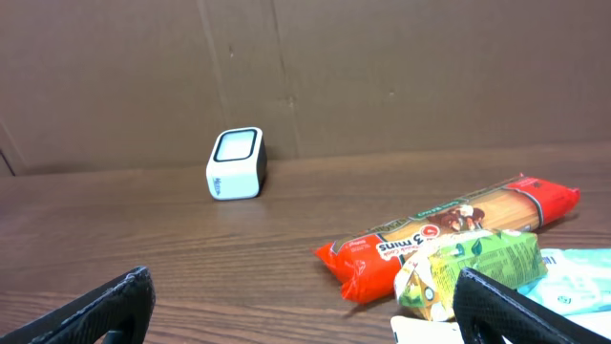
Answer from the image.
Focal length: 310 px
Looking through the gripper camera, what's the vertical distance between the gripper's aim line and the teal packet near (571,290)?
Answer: down 13.3 centimetres
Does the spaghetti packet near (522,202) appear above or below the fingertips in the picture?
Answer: above
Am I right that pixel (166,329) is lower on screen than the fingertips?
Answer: yes
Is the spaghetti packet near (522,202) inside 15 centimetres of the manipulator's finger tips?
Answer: no
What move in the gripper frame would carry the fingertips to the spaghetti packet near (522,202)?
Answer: right 25.1 centimetres / down 10.8 centimetres / forward 23.6 centimetres
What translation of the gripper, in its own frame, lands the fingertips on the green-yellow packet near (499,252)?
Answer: right 17.2 centimetres / down 10.7 centimetres / forward 14.5 centimetres
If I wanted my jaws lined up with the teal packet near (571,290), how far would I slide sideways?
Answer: right 23.0 centimetres
